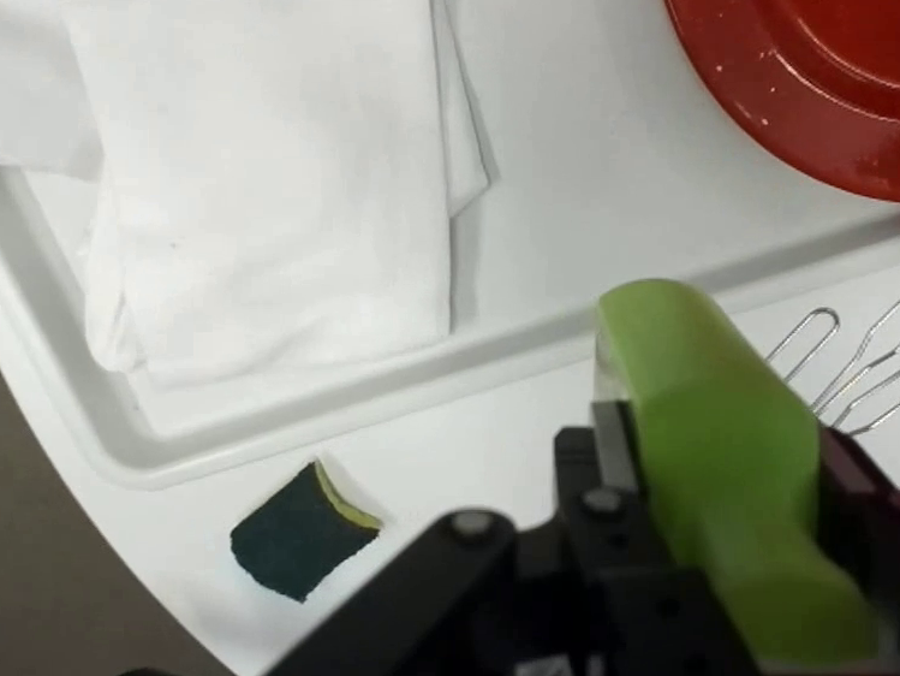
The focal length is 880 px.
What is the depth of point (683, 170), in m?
0.393
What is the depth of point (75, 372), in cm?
43.1
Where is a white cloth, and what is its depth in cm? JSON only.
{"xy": [257, 49], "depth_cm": 35.9}
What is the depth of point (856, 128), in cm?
36.8
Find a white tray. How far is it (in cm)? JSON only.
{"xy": [636, 194], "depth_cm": 39.8}
